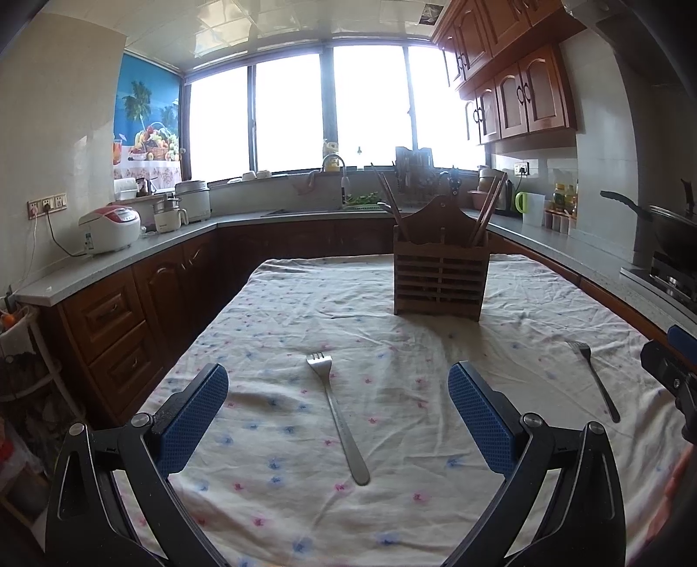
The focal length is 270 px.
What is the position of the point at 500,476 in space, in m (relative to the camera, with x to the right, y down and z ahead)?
(0.131, 0.151, 0.143)

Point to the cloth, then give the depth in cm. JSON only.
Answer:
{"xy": [392, 331], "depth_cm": 37.1}

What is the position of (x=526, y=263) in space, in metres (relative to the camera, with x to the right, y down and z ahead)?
(0.533, -0.064, 0.613)

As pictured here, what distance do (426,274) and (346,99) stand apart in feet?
6.764

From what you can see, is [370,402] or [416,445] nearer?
[416,445]

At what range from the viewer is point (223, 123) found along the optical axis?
1.909 metres

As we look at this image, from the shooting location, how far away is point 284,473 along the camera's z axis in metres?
0.172

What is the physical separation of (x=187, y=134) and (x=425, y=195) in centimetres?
212.9

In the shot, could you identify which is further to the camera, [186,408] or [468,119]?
[468,119]

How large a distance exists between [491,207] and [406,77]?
2.092 m

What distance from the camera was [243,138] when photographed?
1958 mm

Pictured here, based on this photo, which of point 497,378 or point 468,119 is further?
point 468,119

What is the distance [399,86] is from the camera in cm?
171.6

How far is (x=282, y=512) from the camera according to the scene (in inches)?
5.42

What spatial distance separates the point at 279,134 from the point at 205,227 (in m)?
1.145

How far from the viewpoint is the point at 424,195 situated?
1683 millimetres

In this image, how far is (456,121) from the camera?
5.713 ft

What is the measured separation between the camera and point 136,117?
126.2cm
